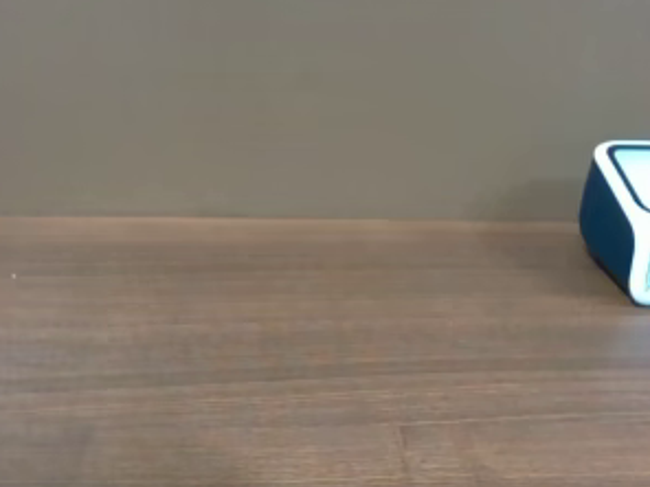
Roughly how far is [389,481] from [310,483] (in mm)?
39

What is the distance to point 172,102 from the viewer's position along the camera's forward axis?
57.6 cm

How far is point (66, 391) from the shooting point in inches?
15.33

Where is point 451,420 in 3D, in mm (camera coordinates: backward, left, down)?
(-386, -69, 97)

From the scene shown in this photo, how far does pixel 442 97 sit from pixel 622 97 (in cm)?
15.3

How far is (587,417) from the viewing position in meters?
0.39

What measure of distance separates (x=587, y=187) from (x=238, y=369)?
0.33 metres

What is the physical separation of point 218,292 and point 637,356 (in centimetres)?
28.1

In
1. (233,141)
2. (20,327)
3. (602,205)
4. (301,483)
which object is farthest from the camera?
(233,141)

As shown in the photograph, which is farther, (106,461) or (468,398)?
(468,398)

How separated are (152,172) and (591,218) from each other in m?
0.36

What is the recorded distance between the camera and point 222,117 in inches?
22.97

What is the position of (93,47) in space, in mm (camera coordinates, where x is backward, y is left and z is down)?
(-554, 177, -149)

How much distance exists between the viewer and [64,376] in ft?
1.32

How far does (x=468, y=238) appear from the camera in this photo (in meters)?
0.60

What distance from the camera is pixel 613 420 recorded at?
15.45 inches

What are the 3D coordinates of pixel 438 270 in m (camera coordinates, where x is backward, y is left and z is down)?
(-0.543, -0.086, 0.021)

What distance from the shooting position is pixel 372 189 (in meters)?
0.62

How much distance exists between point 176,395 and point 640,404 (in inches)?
10.44

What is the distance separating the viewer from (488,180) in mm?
623

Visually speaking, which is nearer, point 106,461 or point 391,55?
point 106,461

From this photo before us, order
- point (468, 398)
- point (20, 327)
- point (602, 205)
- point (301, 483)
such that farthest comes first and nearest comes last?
point (602, 205), point (20, 327), point (468, 398), point (301, 483)

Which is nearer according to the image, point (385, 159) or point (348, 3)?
point (348, 3)
